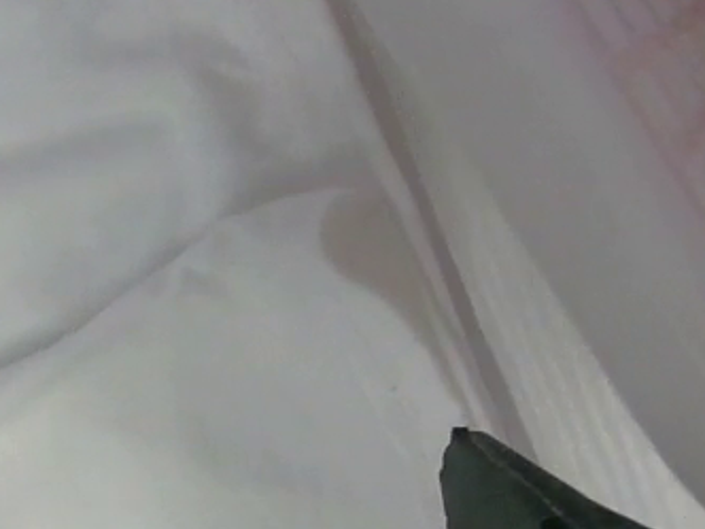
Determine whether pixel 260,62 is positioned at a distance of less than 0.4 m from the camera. Yes.
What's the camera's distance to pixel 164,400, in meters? Roughly 0.223 m.
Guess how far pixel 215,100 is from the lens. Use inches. Roughly 8.0 in.
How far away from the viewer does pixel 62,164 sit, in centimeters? Roughly 21.6 cm.
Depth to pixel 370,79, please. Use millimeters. Roughly 195 mm.
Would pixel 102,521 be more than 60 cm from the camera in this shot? No.
